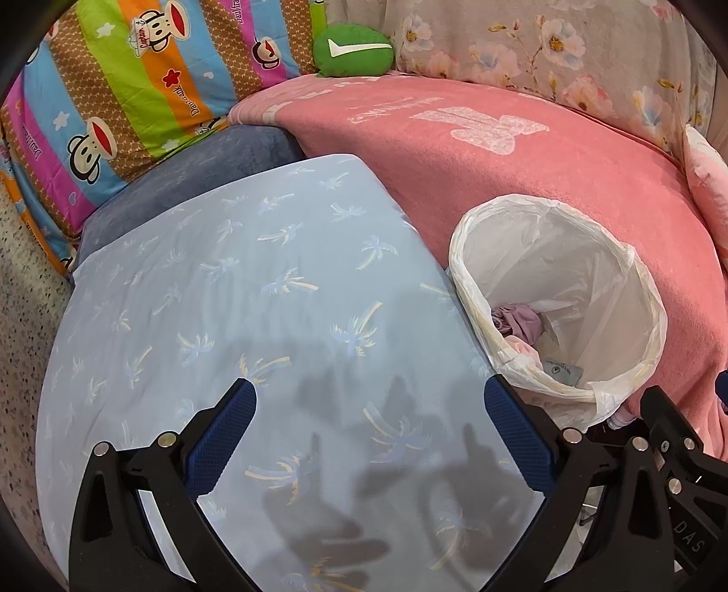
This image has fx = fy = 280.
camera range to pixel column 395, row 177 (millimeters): 467
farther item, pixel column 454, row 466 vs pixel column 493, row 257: pixel column 493, row 257
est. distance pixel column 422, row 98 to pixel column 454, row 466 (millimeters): 753
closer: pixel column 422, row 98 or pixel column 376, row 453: pixel column 376, row 453
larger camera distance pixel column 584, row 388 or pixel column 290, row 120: pixel column 290, row 120
